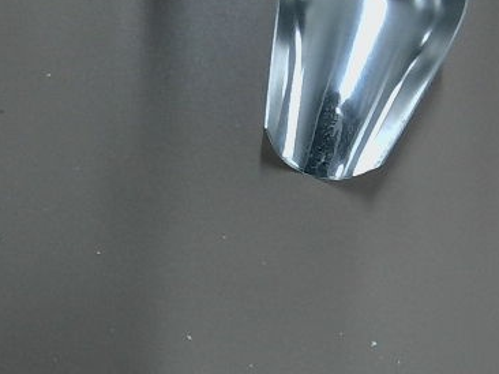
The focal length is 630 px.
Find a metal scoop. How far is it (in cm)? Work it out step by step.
Location: (361, 45)
Edges: (274, 33), (445, 55)
Size in the image = sqrt((445 - 274)**2 + (55 - 33)**2) = 172 px
Real size ~ 9.3 cm
Distance from the camera = focal length * real size / size in the image = 630 * 9.3 / 172 = 34.1 cm
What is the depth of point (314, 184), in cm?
36.0
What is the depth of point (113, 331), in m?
0.347
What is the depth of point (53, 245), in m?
0.349
